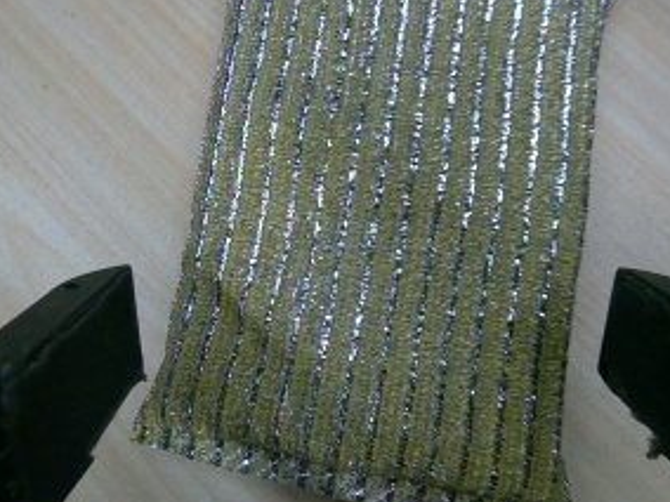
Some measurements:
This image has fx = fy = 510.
Query: Depth reading at point [41, 71] in centimetres?
Result: Roughly 13.7 cm.
Query: Find the sponge and give the pixel.
Result: [392, 243]
Query: Less than 21 cm between the lens and point [657, 458]? Return a boolean.
Result: True
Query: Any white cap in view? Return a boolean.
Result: False
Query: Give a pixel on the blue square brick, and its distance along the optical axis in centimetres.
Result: No blue square brick in view, so I can't say.
